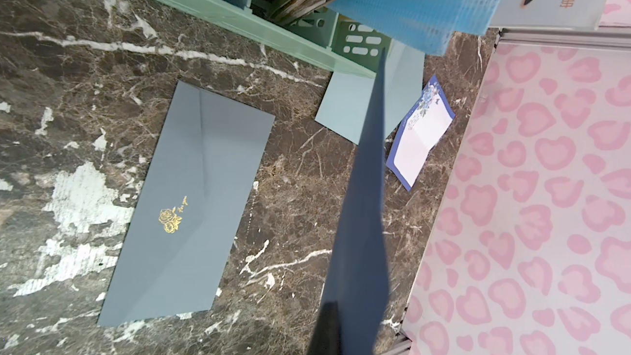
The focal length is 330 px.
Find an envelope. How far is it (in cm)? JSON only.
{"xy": [214, 132], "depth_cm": 32.6}
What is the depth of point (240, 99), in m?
0.340
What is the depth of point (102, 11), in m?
0.246
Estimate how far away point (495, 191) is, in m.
0.737
